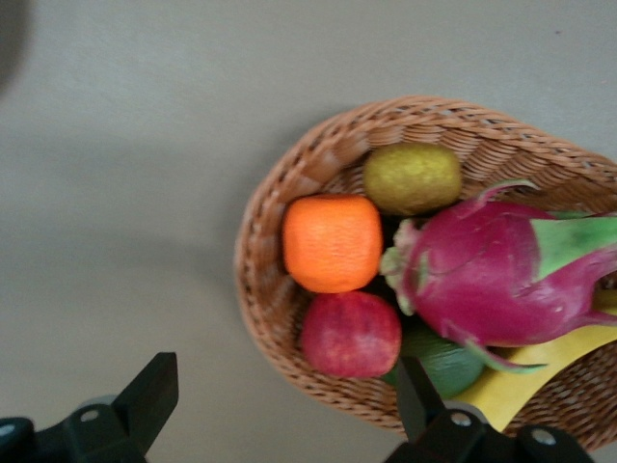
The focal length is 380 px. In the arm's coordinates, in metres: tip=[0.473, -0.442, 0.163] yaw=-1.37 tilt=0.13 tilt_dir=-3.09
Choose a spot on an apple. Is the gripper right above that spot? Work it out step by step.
Apple: pixel (351, 334)
Spot straight below the gripper: (303, 264)
Gap right in the image ≈ 0.035 m
Gap up in the image ≈ -0.023 m
Image right, in the arm's axes = (cos(yaw), sin(yaw)) = (cos(-1.37), sin(-1.37)) = (0.199, -0.980)
Image up, in the arm's axes = (-sin(yaw), cos(yaw)) = (0.980, 0.199)
Move = gap right · image right + gap up · image up = 0.035 · (0.199, -0.980) + (-0.023) · (0.980, 0.199) = (-0.016, -0.039) m
New position = tip + move = (0.473, -0.442) + (-0.016, -0.039) = (0.457, -0.481) m
Distance to move = √((-0.016)² + (-0.039)²) = 0.042 m
Lined up (within 0.02 m)? 0.042 ≥ 0.02, so no
